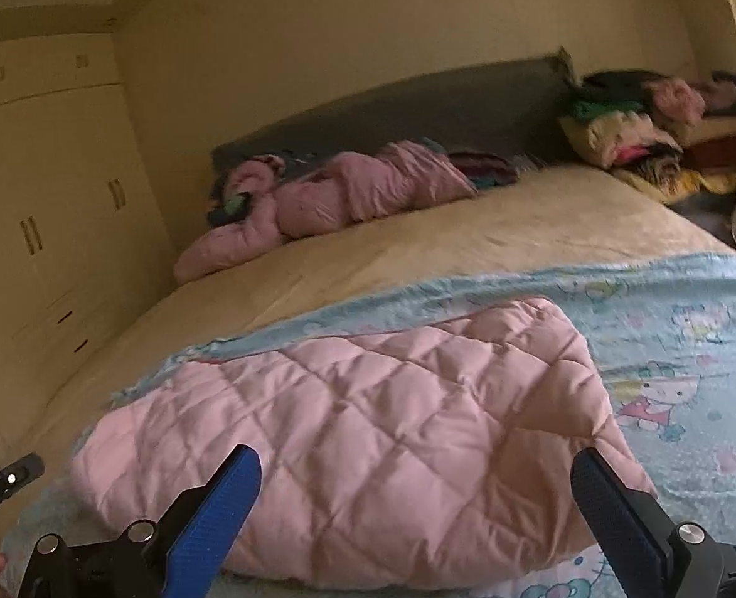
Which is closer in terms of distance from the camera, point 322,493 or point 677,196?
point 322,493

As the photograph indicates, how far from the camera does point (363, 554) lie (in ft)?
0.649

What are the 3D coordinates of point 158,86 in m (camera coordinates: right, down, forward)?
(-1.611, -1.629, 2.260)

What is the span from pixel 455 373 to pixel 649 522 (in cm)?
25.5

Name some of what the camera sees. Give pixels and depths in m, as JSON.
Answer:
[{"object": "pink quilted garment", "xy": [369, 435], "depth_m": 0.267}, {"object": "light blue cartoon-print sheet", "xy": [733, 372], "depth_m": 0.273}]

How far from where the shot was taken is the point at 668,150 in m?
1.153

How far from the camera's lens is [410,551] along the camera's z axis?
0.614 ft

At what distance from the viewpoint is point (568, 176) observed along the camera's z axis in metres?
1.349

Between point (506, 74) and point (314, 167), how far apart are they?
1.144 metres

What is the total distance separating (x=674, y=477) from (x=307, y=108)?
2.454 meters

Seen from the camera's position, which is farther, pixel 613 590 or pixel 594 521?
pixel 613 590

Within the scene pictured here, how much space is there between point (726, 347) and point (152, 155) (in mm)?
3287

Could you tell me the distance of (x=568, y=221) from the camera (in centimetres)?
87.5

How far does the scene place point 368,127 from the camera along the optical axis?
1.986 m

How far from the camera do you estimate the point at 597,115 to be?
1326mm

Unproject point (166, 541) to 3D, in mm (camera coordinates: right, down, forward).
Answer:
(-46, 50, 63)

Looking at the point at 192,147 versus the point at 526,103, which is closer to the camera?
the point at 526,103

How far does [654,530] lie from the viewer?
0.172ft
